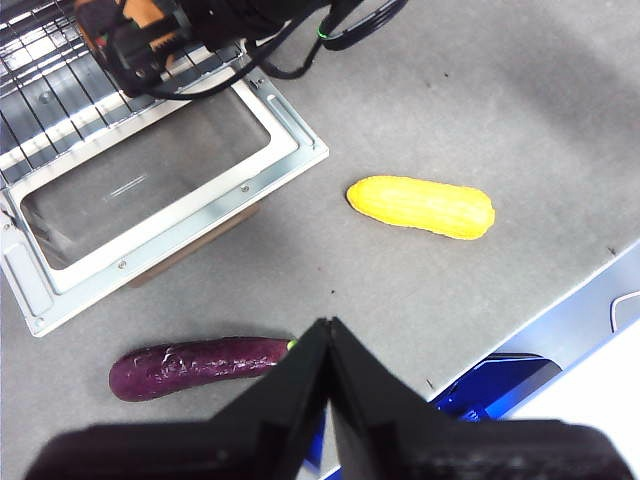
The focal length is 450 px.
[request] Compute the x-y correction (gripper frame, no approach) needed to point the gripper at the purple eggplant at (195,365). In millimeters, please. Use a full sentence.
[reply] The alignment correction needed for the purple eggplant at (195,365) in gripper coordinates is 106 millimeters left and 150 millimeters down.
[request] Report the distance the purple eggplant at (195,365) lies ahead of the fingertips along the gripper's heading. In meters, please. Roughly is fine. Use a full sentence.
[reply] For the fingertips to be even with the purple eggplant at (195,365), the arm must advance 0.20 meters.
